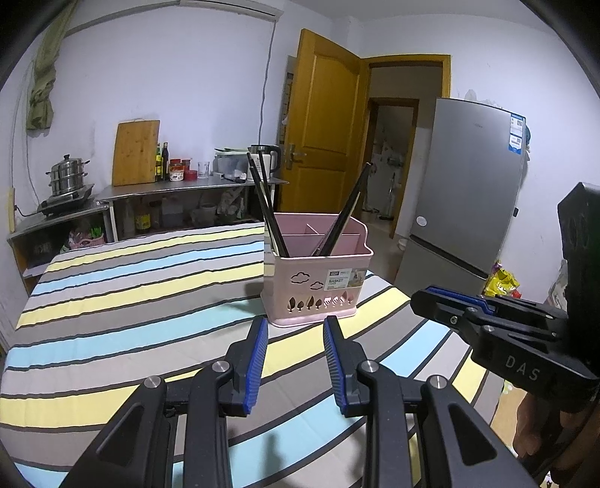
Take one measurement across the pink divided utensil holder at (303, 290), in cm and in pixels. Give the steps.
True span ≈ 17.3 cm
Edges: (313, 322), (321, 213)
Span in pixels = √((321 - 313)² + (322 - 213)²) = 109 px
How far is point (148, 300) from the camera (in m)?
0.323
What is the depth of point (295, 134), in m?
1.443
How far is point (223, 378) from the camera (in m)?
0.071
